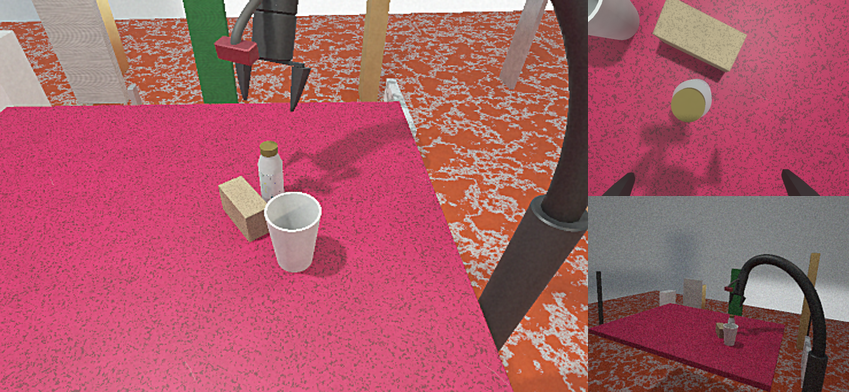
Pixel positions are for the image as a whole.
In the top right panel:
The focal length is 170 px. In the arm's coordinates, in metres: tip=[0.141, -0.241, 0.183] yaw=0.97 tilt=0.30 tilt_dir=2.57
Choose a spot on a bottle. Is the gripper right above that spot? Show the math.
Bottle: pixel (691, 100)
Going straight down, the gripper lands at: (708, 113)
Gap right in the picture: about -0.015 m
Gap up in the picture: about 0.037 m
Picture right, in the arm's axes = (cos(yaw), sin(yaw)) = (cos(0.97), sin(0.97)) = (0.565, 0.825)
Picture up, in the arm's axes = (-sin(yaw), cos(yaw)) = (-0.825, 0.565)
Move = gap right * picture right + gap up * picture up = -0.015 * (0.565, 0.825) + 0.037 * (-0.825, 0.565) = (-0.039, 0.009) m
Goal = tip + move = (0.141, -0.241) + (-0.039, 0.009) = (0.102, -0.232) m
Length of the move = sqrt((-0.039)^2 + 0.009^2) = 0.040 m
Lined up (within 0.02 m)? 0.040 >= 0.02, so no
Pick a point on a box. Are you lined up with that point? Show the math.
Box: pixel (698, 35)
Going straight down, the gripper lands at: (708, 113)
Gap right in the picture: about -0.010 m
Gap up in the picture: about 0.105 m
Picture right, in the arm's axes = (cos(yaw), sin(yaw)) = (cos(0.97), sin(0.97)) = (0.565, 0.825)
Picture up, in the arm's axes = (-sin(yaw), cos(yaw)) = (-0.825, 0.565)
Move = gap right * picture right + gap up * picture up = -0.010 * (0.565, 0.825) + 0.105 * (-0.825, 0.565) = (-0.092, 0.051) m
Goal = tip + move = (0.141, -0.241) + (-0.092, 0.051) = (0.049, -0.190) m
Length of the move = sqrt((-0.092)^2 + 0.051^2) = 0.105 m
Lined up (within 0.02 m)? 0.105 >= 0.02, so no
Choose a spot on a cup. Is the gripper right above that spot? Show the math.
Cup: pixel (604, 18)
Going straight down, the gripper lands at: (708, 113)
Gap right in the picture: about -0.097 m
Gap up in the picture: about 0.114 m
Picture right, in the arm's axes = (cos(yaw), sin(yaw)) = (cos(0.97), sin(0.97)) = (0.565, 0.825)
Picture up, in the arm's axes = (-sin(yaw), cos(yaw)) = (-0.825, 0.565)
Move = gap right * picture right + gap up * picture up = -0.097 * (0.565, 0.825) + 0.114 * (-0.825, 0.565) = (-0.149, -0.016) m
Goal = tip + move = (0.141, -0.241) + (-0.149, -0.016) = (-0.008, -0.257) m
Length of the move = sqrt((-0.149)^2 + (-0.016)^2) = 0.150 m
Lined up (within 0.02 m)? 0.150 >= 0.02, so no
